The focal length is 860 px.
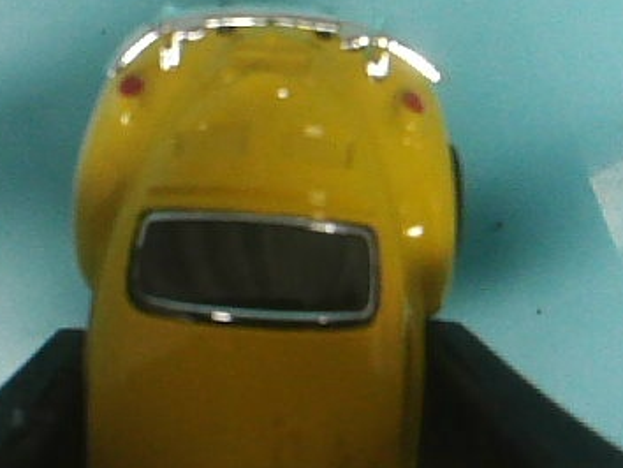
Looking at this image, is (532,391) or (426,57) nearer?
(532,391)

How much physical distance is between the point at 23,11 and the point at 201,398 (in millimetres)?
102

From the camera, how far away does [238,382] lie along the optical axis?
0.09 m

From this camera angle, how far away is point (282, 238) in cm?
9.0

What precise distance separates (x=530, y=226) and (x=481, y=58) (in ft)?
0.12

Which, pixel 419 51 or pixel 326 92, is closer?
pixel 326 92

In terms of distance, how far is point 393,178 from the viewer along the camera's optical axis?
0.10 meters

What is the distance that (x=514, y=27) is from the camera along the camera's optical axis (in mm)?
173

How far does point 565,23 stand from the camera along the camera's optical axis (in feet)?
0.57

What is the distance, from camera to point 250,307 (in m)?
0.09

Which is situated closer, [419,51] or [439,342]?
[439,342]

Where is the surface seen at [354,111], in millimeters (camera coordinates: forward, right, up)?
(100, 5, 14)

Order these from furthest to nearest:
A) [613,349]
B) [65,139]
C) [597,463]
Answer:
[613,349] → [65,139] → [597,463]

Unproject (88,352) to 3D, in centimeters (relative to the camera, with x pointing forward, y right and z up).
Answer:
(9.3, -2.4, -1.3)

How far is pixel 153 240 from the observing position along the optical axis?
0.290ft

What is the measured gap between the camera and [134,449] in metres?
0.09

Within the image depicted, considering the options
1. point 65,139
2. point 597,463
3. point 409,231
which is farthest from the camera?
point 65,139

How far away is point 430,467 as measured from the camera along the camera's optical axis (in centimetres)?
11.3

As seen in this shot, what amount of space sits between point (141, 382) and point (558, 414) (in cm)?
4.3

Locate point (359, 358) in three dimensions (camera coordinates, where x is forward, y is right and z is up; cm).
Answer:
(9.0, 0.5, -1.3)

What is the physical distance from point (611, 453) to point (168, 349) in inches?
1.72

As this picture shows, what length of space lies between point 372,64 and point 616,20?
0.09m

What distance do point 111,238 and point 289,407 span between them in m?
0.03
